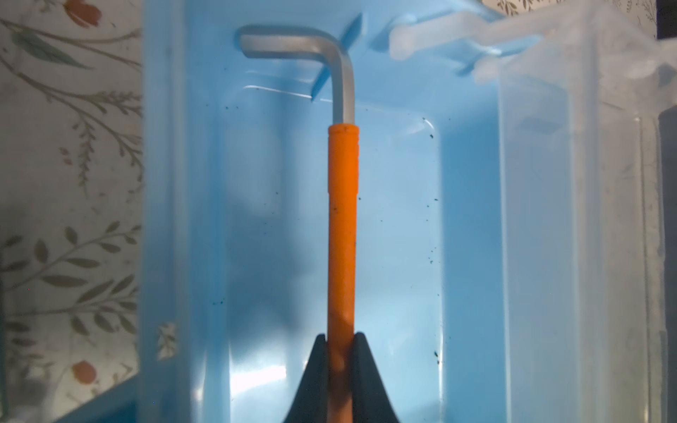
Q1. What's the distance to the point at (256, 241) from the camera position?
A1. 11.8 cm

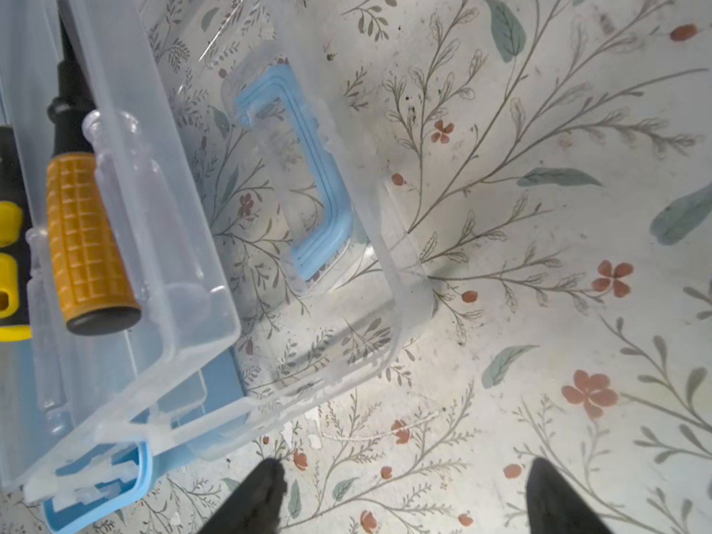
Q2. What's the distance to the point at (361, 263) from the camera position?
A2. 21.6 cm

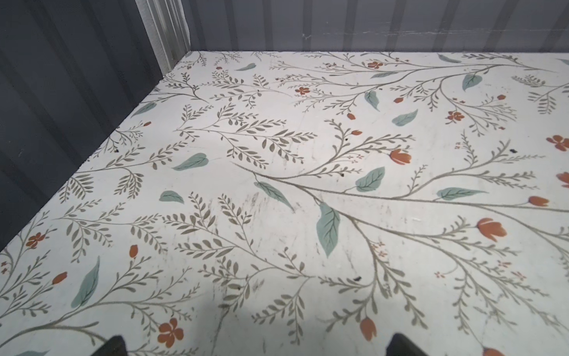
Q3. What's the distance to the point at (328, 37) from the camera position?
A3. 39.5 cm

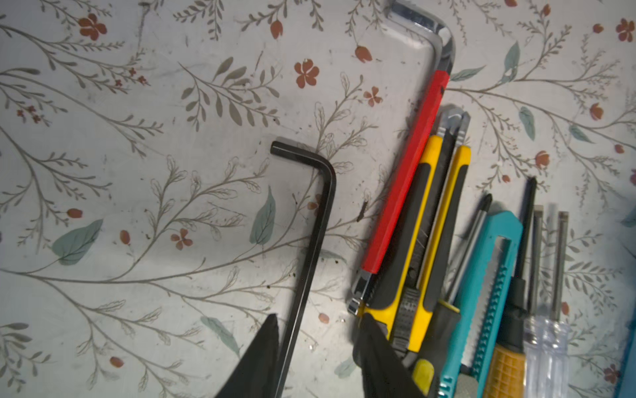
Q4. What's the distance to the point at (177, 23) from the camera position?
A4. 13.6 cm

